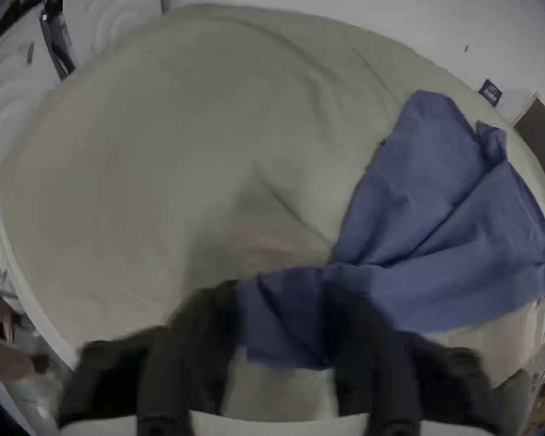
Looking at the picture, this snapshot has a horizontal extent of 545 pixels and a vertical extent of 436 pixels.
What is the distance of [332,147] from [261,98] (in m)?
0.102

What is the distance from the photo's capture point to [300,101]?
200 mm

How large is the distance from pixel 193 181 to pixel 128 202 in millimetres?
67

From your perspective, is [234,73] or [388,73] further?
[388,73]

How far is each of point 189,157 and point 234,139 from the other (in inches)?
1.78

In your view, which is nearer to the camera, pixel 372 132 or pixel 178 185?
pixel 178 185

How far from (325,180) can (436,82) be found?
1.842ft

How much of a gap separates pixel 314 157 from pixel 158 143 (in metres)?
0.156

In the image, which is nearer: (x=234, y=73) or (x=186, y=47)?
(x=234, y=73)

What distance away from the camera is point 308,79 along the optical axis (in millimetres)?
222

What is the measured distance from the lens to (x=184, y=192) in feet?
0.503

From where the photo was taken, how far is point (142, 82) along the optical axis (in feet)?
0.690

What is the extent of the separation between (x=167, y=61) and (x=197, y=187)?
10.96 inches

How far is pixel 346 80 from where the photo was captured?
9.18 inches

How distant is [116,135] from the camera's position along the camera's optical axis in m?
0.171

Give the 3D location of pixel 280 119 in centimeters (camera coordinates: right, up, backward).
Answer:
(0.7, 10.0, -18.6)

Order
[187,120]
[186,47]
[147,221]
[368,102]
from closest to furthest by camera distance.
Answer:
[147,221]
[187,120]
[368,102]
[186,47]

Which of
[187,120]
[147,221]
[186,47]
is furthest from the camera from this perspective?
[186,47]

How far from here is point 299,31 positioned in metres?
0.328

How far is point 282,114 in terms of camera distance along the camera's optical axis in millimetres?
189

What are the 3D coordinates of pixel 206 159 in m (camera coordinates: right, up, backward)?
(-0.059, 0.051, -0.164)

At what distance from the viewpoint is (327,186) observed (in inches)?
6.49

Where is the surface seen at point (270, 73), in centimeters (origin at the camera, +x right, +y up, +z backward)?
(-0.5, 19.6, -22.2)
